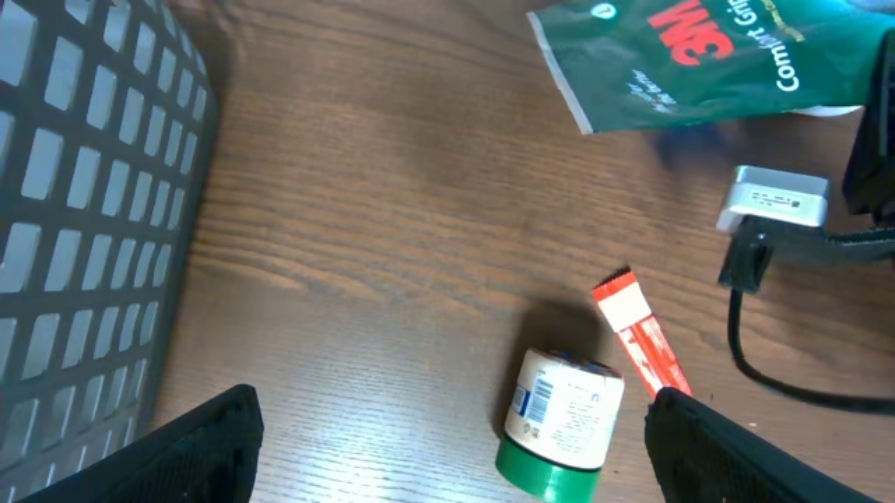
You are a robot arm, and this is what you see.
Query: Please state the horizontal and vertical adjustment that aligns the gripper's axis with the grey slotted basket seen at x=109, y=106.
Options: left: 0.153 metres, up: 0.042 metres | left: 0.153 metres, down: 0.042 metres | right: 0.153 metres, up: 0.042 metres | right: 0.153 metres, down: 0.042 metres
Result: left: 0.153 metres, up: 0.042 metres
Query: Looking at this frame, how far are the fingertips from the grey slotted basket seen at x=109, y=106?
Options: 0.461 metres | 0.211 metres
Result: 0.211 metres
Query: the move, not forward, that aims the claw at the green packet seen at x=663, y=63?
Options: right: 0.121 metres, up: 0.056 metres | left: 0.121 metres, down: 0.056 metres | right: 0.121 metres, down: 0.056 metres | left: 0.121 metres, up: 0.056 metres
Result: right: 0.121 metres, up: 0.056 metres
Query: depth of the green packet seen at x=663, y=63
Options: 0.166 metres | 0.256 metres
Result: 0.256 metres
